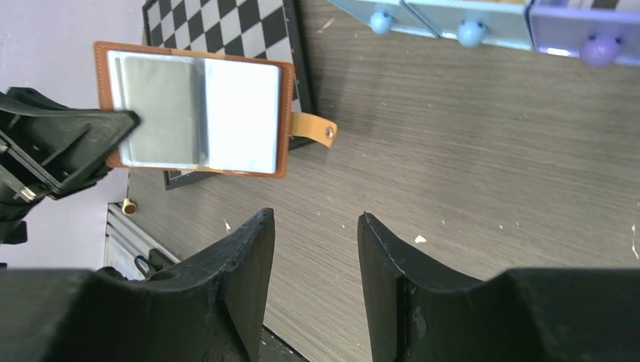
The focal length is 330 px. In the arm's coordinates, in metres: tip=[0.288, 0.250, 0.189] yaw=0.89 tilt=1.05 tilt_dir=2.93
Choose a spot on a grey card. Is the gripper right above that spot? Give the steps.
Grey card: at (157, 109)
Where the gripper would land: (439, 202)
Gap right in the image ≈ -0.178 m
Gap up in the image ≈ 0.077 m
Image right, in the arm's axes = (cos(yaw), sin(yaw)) = (cos(0.89), sin(0.89)) = (0.629, 0.777)
Image up, in the arm's axes = (-sin(yaw), cos(yaw)) = (-0.777, 0.629)
Move = gap right × image right + gap up × image up = -0.178 × (0.629, 0.777) + 0.077 × (-0.777, 0.629) = (-0.172, -0.090) m
Target = tip + move = (0.288, 0.250) + (-0.172, -0.090) = (0.116, 0.160) m
Distance to move = √((-0.172)² + (-0.090)²) = 0.194 m
Lined up (within 0.02 m)? 0.194 ≥ 0.02, so no
